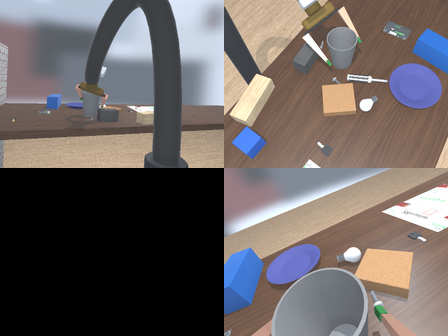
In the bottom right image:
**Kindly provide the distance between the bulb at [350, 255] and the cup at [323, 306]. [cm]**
About 14.0 centimeters.

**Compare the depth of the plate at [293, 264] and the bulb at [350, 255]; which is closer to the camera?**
The bulb.

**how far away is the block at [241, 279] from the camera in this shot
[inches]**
About 11.5 inches.

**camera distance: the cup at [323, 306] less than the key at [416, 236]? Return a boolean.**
True

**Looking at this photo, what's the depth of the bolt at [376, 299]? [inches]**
About 8.3 inches.

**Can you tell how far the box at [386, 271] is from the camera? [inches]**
About 8.9 inches.

